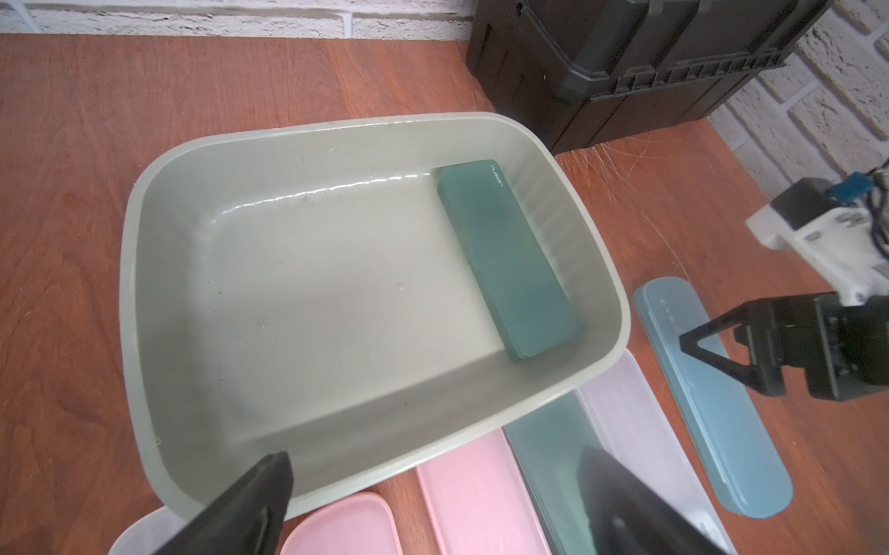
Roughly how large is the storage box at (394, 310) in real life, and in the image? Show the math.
True size ≈ 35.5 cm
Opposite edges: (121, 342), (622, 285)
Size in pixels = sqrt((622 - 121)^2 + (342 - 285)^2) = 504 px
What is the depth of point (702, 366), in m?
0.322
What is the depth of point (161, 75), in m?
0.332
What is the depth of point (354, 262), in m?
0.285
